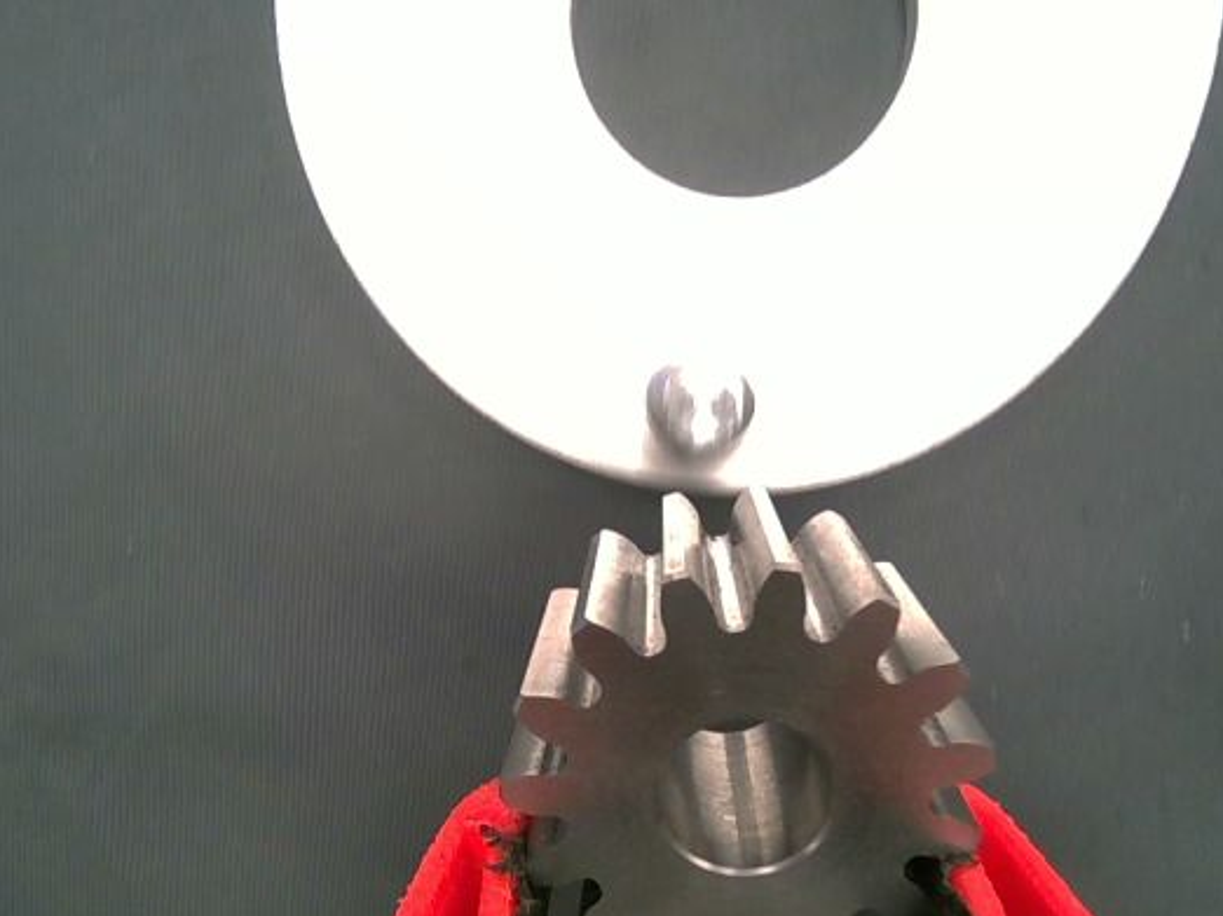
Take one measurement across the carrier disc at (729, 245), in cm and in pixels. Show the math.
Real span ≈ 11.8 cm
Edges: (338, 245), (1146, 245)
Apparent span = 1146 - 338 = 808 px
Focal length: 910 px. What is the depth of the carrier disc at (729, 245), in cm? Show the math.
Depth = focal length · real span / apparent span = 910 · 11.8 / 808 = 13.3 cm
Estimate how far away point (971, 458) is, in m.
0.147
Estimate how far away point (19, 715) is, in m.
0.162
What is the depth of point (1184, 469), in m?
0.147
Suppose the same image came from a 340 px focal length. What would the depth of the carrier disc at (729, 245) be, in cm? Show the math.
Depth = focal length · real span / apparent span = 340 · 11.8 / 808 = 5.0 cm
